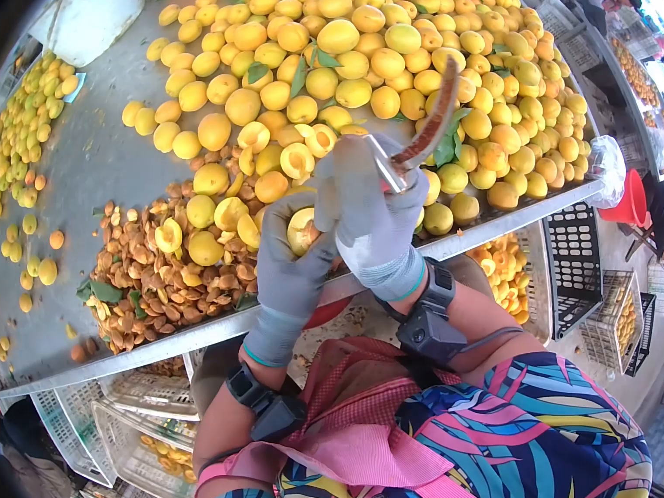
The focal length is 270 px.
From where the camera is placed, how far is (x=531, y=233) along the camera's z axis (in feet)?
1.85

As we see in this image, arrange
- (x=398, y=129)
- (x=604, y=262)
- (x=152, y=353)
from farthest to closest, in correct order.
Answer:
(x=604, y=262) > (x=398, y=129) > (x=152, y=353)

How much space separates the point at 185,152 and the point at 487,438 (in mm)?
466

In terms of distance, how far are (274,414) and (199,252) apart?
207 mm

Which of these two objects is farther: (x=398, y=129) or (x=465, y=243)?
(x=398, y=129)

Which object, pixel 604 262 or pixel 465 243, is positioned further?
pixel 604 262

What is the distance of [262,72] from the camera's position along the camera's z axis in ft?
1.00

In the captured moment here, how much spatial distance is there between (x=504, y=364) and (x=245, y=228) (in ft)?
1.05

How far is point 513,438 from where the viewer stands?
13.3 cm

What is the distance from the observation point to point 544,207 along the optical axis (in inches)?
13.21

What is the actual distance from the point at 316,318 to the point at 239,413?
0.28m

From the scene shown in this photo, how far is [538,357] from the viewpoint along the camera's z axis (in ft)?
0.61

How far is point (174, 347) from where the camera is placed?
28.7cm

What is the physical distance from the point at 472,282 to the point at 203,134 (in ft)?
1.33

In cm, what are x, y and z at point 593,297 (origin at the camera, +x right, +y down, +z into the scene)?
(91.9, 16.1, 59.4)

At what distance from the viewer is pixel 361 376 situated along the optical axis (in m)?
0.38

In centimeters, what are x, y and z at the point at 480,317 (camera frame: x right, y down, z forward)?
(14.9, 6.9, 23.4)

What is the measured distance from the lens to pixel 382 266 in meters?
0.19

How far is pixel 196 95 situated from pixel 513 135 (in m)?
0.47

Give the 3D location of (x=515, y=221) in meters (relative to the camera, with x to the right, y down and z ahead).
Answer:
(0.270, -0.044, 0.328)

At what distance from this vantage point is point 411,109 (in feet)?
1.10

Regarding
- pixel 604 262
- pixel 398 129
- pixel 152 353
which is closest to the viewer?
pixel 152 353
